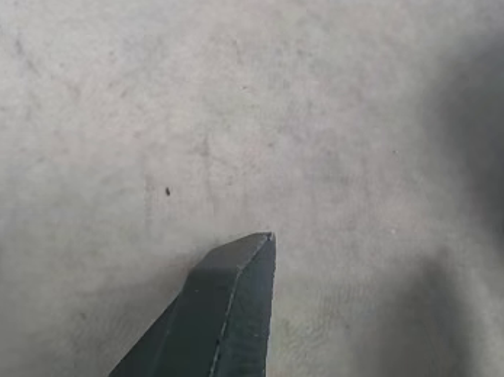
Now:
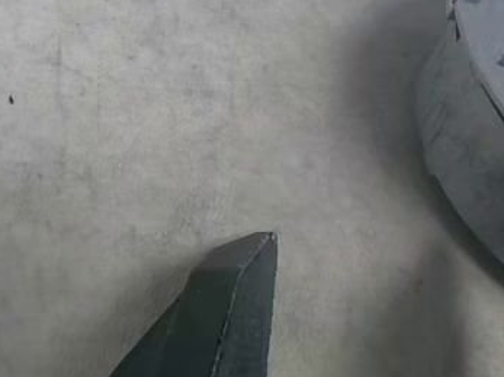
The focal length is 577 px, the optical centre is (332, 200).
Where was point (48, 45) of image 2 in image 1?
[197, 135]
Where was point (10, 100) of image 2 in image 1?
[167, 193]
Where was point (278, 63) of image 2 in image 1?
[405, 146]
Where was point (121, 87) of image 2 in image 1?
[264, 175]
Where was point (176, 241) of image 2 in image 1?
[332, 334]
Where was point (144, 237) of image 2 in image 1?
[303, 330]
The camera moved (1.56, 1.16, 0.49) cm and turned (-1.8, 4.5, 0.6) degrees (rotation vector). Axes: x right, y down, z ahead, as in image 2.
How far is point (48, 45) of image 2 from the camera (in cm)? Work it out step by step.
In image 1: (197, 135)
Lens distortion: small
Corrected for the turn = (197, 135) rotated by (1.8, -4.5, -0.6) degrees = (147, 117)
Shift in x = 147 - 48 = 99 px
Pixels from centre = 147 - 332 = -185 px
Depth = (focal length * move right - pixels from centre * move ahead) / shift = (577 * 1.56 - (-185) * 0.49) / 99 = (900.12 - (-90.65)) / 99 = 990.77 / 99 = 10.0 cm
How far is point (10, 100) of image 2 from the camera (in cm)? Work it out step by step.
In image 1: (167, 193)
Lens distortion: small
Corrected for the turn = (167, 193) rotated by (1.8, -4.5, -0.6) degrees = (116, 176)
Shift in x = 116 - 10 = 106 px
Pixels from centre = 116 - 332 = -216 px
Depth = (focal length * move right - pixels from centre * move ahead) / shift = (577 * 1.56 - (-216) * 0.49) / 106 = (900.12 - (-105.84)) / 106 = 1005.96 / 106 = 9.5 cm
